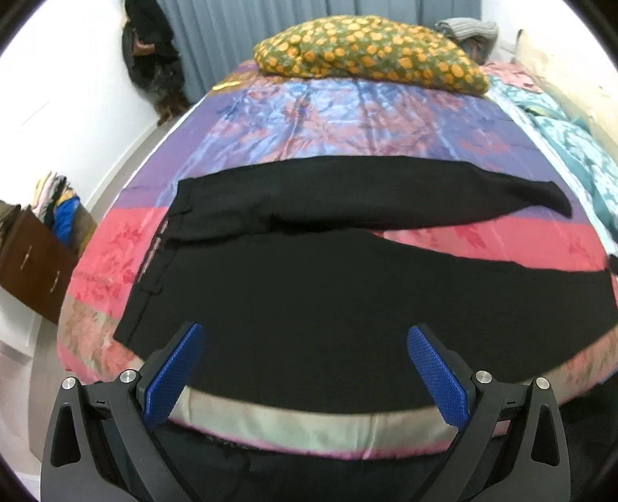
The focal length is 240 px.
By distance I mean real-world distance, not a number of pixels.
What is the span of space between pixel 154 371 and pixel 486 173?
0.570 meters

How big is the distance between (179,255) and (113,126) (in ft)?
6.701

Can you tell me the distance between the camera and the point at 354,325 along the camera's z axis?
0.244 meters

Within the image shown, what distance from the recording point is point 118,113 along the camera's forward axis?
1.339m

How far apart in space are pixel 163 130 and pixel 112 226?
6.509 feet

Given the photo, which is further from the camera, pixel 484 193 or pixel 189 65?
pixel 189 65

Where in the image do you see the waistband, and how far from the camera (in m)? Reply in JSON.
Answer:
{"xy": [153, 261], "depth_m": 0.330}

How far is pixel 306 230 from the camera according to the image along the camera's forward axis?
320 millimetres

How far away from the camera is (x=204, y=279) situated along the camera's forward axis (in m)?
0.296

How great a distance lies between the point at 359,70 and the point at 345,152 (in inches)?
22.08

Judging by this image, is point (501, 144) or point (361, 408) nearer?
point (361, 408)

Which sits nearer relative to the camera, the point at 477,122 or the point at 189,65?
the point at 477,122

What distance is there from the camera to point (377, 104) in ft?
1.986

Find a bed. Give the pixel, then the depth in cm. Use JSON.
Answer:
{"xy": [268, 424], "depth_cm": 20.1}

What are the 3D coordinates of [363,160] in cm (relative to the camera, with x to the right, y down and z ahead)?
(10.2, -16.9, 42.4)

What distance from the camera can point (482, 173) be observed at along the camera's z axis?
0.388m

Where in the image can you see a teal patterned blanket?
[576,150]

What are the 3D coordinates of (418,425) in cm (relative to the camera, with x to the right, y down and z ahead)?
(11.4, 17.9, 18.5)

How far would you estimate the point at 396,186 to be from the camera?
0.373m

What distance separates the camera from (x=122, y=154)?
5.048 feet
